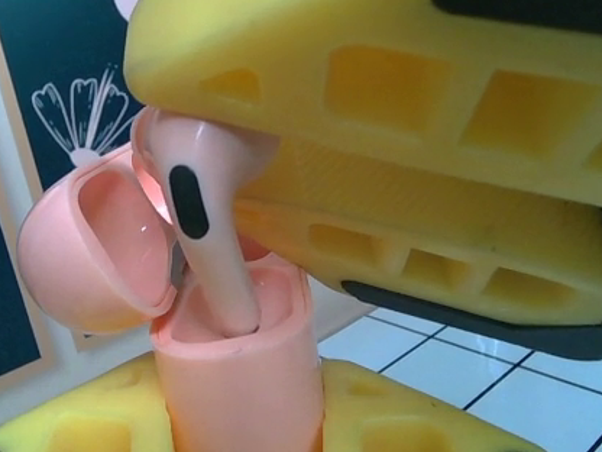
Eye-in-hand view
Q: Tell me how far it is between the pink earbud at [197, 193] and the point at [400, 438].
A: 4.0 cm.
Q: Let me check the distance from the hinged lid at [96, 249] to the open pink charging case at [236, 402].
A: 2.4 cm.
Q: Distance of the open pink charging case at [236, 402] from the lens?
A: 6.7 cm.
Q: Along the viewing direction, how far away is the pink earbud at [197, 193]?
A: 5.9 cm.
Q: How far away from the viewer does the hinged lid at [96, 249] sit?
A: 6.4 cm.
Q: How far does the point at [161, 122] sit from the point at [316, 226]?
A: 2.9 cm.
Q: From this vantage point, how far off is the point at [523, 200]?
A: 7.5 cm.
